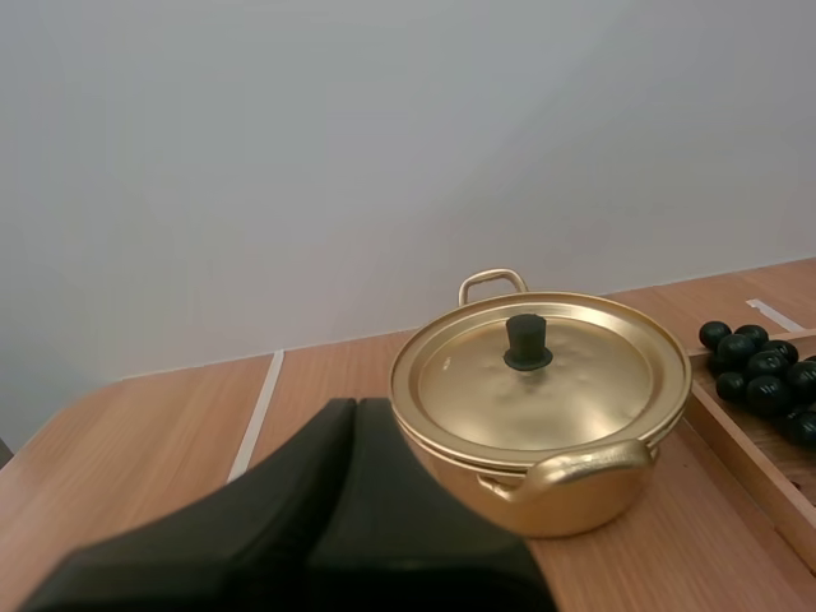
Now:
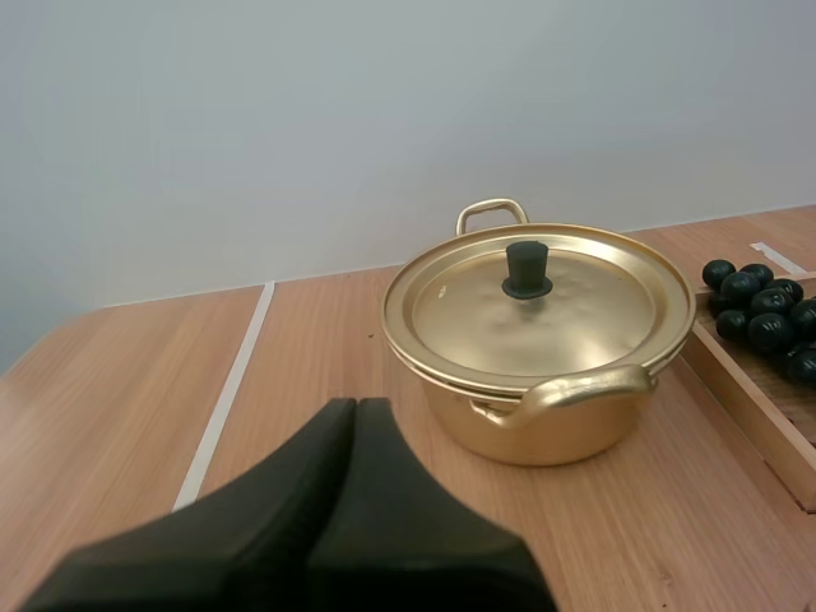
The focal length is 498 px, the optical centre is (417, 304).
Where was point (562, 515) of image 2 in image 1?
[574, 590]
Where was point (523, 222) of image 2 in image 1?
[522, 291]
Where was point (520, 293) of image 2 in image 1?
[522, 365]
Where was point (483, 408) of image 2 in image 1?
[490, 483]
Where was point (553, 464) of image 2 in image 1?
[563, 536]
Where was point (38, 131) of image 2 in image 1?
[64, 218]
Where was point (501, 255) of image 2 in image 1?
[502, 325]
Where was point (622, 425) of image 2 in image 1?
[629, 494]
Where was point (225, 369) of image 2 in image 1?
[236, 441]
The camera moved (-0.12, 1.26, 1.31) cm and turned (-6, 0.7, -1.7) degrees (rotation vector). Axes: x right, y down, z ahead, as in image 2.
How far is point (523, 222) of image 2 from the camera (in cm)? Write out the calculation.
Match in image 1: (522, 291)
Lens distortion: small
With the camera's turn undone = (522, 291) rotated by (6, -0.7, 1.7) degrees = (518, 242)
Parallax in y = 242 - 222 = 20 px
Pixels from centre = 242 - 304 = -62 px
Depth = (focal length * move down - pixels from centre * move ahead) / parallax = (498 * 1.26 - (-62) * 1.31) / 20 = (627.48 - (-81.22)) / 20 = 708.7 / 20 = 35.4 cm
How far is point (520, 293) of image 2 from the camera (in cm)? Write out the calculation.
Match in image 1: (522, 365)
Lens distortion: small
With the camera's turn undone = (522, 365) rotated by (6, -0.7, 1.7) degrees = (514, 315)
Parallax in y = 315 - 293 = 22 px
Pixels from centre = 315 - 304 = 11 px
Depth = (focal length * move down - pixels from centre * move ahead) / parallax = (498 * 1.26 - 11 * 1.31) / 22 = (627.48 - 14.41) / 22 = 613.07 / 22 = 27.9 cm
